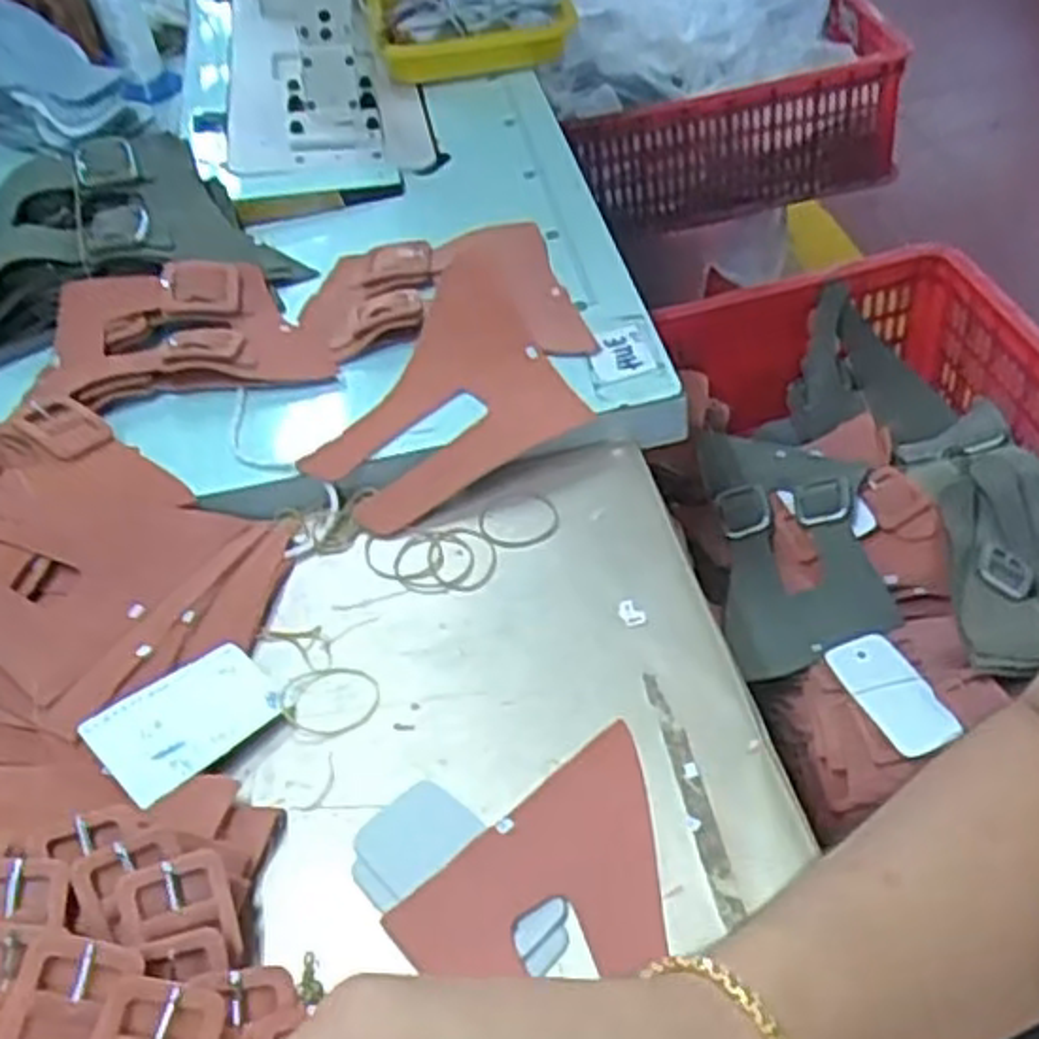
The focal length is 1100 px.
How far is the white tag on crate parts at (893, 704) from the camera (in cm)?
79.0
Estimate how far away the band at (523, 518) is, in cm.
66.3
